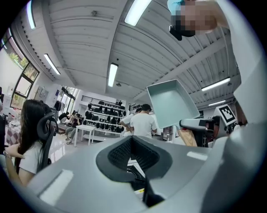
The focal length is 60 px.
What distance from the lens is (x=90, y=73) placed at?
217.8 cm

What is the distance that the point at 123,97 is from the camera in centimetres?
404.8

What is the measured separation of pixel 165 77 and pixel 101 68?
89.35 inches

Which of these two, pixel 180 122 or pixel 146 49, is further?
pixel 146 49

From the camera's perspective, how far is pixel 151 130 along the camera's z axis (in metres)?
1.127

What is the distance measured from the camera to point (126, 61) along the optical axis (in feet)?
5.465

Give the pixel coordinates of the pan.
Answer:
(172, 103)

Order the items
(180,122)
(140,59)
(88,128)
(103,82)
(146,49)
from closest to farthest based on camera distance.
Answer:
1. (180,122)
2. (146,49)
3. (140,59)
4. (88,128)
5. (103,82)

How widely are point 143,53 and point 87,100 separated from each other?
26.284 ft

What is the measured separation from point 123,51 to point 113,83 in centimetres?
114.3

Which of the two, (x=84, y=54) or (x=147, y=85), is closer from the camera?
(x=84, y=54)

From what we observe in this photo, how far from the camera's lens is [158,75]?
2.020 m

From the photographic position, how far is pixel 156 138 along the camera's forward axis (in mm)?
4927

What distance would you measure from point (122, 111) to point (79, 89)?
9.496ft

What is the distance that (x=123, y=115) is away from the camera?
11.416 feet

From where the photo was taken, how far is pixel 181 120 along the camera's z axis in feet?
0.542

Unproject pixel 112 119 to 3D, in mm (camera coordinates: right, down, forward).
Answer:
(-1035, 711, 3109)

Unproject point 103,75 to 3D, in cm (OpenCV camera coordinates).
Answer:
(-114.2, -117.4, 222.8)
